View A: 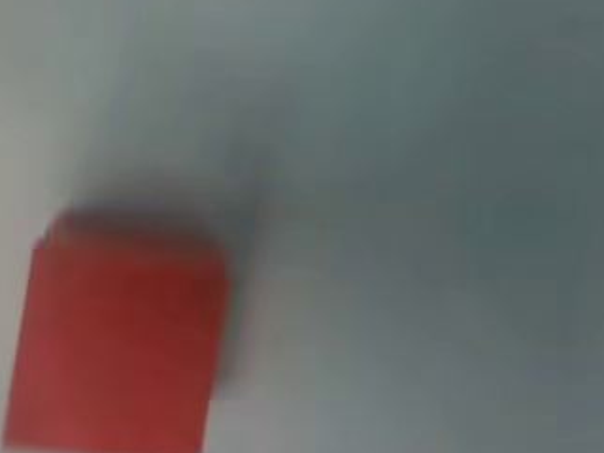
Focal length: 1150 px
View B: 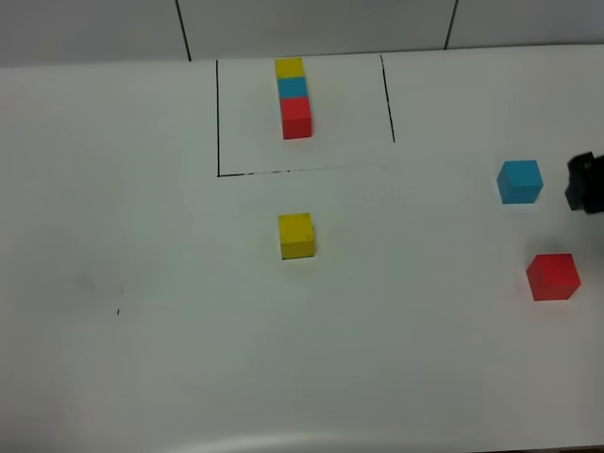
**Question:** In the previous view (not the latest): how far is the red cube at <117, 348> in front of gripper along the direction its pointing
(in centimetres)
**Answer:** Roughly 10cm.

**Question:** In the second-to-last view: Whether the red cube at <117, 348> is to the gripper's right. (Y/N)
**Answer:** N.

